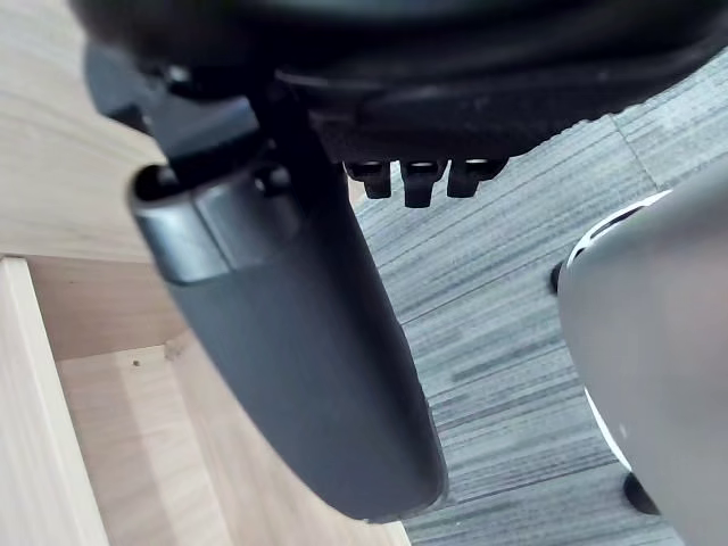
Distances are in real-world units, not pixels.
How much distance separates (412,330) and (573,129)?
41.3 centimetres

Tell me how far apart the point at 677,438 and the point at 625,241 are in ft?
0.287

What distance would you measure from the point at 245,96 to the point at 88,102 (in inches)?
11.95

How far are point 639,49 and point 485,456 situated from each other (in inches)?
25.00

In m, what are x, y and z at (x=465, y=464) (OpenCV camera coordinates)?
(0.159, 0.316, 0.577)

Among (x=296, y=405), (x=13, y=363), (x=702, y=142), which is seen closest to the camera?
(x=296, y=405)

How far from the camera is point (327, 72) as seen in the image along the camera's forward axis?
0.043m

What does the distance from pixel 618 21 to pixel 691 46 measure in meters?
0.010

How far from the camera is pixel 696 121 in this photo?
1.546 feet

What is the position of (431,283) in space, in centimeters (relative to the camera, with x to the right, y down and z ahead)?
(10.7, 1.2, 61.1)

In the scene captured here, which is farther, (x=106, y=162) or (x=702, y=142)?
(x=702, y=142)

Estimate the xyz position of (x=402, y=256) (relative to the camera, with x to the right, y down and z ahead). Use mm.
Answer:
(57, -38, 636)

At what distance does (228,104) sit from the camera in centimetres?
4.3

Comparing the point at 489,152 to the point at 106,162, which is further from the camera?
the point at 106,162

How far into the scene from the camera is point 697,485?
5.34 inches

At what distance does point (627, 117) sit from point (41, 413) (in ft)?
2.521

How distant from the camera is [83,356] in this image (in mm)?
556

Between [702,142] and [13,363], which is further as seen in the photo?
[702,142]

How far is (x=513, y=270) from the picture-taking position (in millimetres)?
556

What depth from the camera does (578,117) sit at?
0.053m

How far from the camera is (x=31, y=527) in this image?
251mm

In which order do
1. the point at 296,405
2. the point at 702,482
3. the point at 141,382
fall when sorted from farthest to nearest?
1. the point at 141,382
2. the point at 702,482
3. the point at 296,405

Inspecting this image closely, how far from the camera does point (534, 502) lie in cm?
53.4
